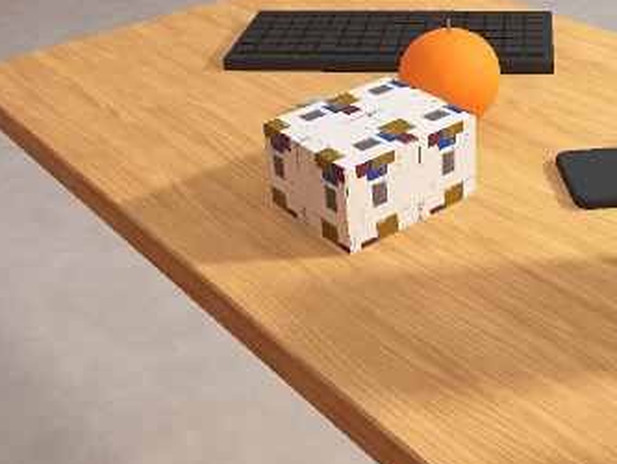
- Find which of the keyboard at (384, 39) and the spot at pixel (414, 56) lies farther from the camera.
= keyboard at (384, 39)
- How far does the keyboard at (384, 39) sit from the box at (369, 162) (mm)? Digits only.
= 320
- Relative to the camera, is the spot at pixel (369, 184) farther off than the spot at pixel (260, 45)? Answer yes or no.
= No
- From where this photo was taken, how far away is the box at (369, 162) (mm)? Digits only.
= 575
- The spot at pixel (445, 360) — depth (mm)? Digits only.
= 505
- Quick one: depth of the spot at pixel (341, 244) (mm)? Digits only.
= 602
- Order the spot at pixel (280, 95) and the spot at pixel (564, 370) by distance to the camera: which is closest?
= spot at pixel (564, 370)
